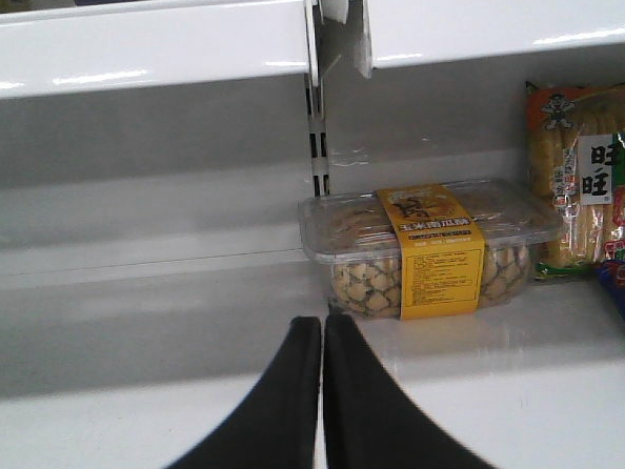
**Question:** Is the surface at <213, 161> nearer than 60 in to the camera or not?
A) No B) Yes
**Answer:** B) Yes

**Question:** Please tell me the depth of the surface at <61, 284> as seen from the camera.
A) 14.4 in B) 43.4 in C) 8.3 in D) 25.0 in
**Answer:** D) 25.0 in

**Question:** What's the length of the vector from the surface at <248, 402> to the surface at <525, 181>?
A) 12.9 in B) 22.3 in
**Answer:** B) 22.3 in

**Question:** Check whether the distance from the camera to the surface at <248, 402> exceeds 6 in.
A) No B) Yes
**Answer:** A) No

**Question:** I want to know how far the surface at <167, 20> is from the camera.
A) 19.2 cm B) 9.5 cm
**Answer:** A) 19.2 cm

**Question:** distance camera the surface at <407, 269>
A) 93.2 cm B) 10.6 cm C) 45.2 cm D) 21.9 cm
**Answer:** C) 45.2 cm

